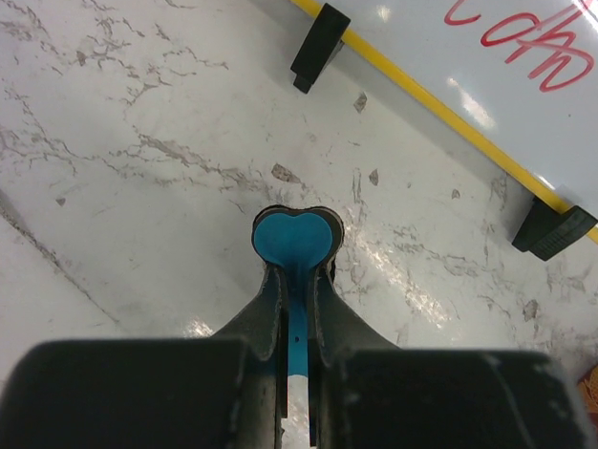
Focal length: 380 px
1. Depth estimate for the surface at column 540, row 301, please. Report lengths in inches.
about 8.5 inches
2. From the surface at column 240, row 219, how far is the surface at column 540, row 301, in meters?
about 0.180 meters
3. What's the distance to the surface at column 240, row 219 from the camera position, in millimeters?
about 194 millimeters
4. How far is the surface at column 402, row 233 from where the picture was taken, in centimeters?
about 20.4 centimeters
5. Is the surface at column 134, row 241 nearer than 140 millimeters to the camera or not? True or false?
false
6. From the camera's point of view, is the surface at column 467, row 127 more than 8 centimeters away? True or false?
true
